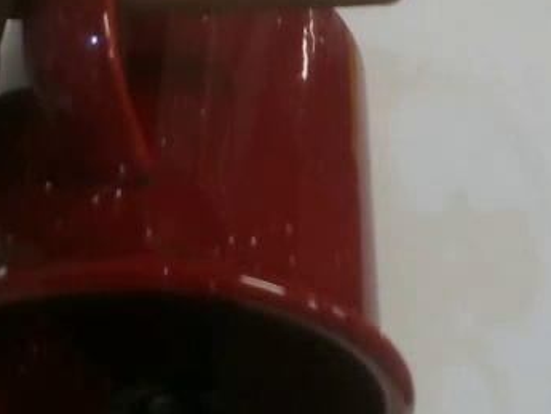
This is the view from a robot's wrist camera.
1. Measure the point at <184, 99> to the point at <61, 114>, straight line. [inches] Roughly is fine. Leave out the unit.
1
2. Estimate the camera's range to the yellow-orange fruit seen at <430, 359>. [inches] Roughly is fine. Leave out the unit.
Not in frame.
3. Give a pixel on a red mug, and its distance along the optical axis in inches.
<218, 191>, 7 inches
